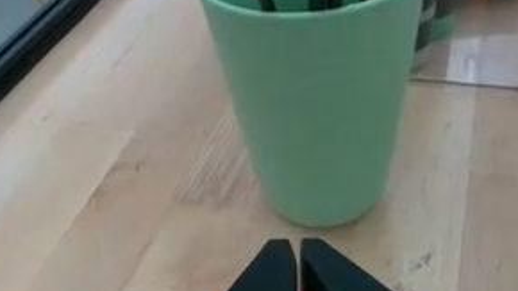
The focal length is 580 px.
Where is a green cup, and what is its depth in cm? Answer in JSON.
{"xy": [317, 65], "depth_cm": 20.1}
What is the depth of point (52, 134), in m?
0.365
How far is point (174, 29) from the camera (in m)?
0.438
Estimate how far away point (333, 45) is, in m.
0.195
